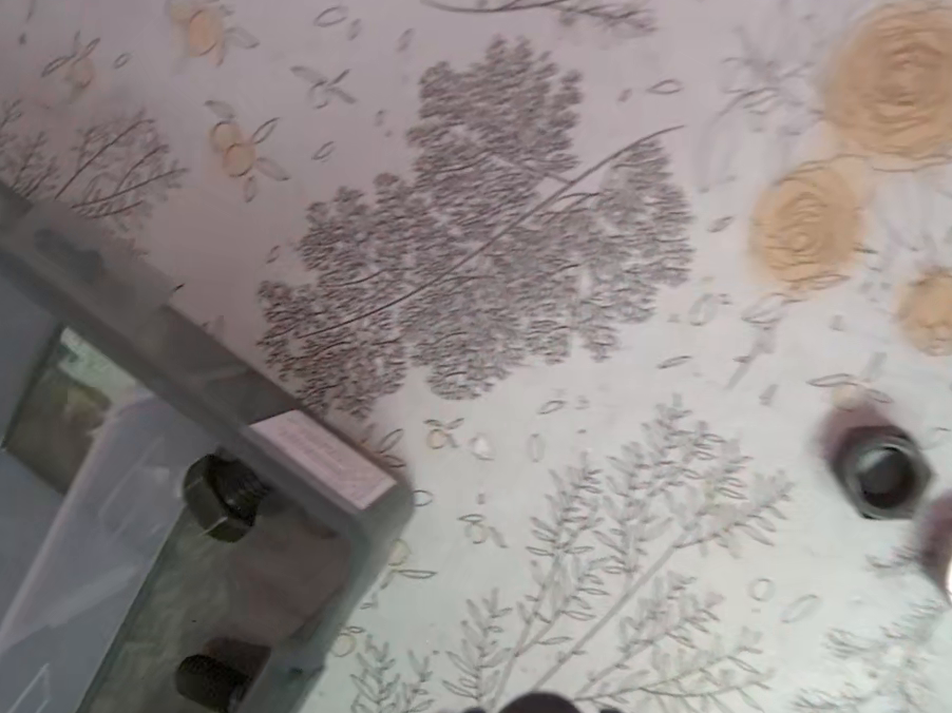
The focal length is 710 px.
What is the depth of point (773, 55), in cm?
18.2
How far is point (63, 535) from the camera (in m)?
0.169
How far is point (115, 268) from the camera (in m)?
0.213
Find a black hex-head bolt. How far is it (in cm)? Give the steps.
Pixel: (880, 466)
Edges: (846, 493), (918, 450)
Span in pixels = sqrt((918 - 846)**2 + (493 - 450)**2) = 84 px
Real span ~ 2.1 cm
Distance = focal length * real span / span in pixels = 710 * 2.1 / 84 = 17.8 cm
